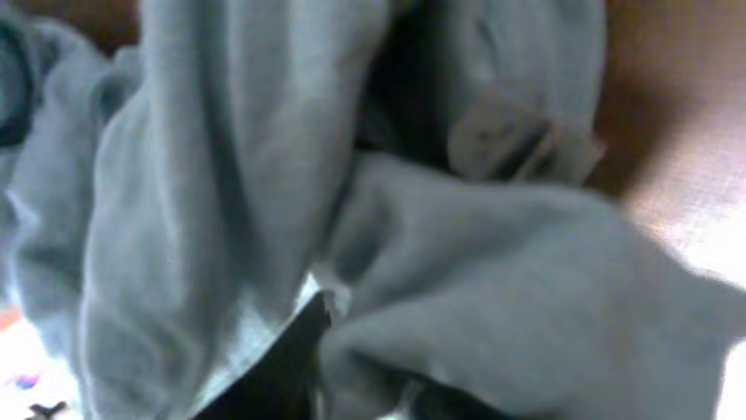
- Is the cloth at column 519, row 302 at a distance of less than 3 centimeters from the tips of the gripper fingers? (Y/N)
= N.
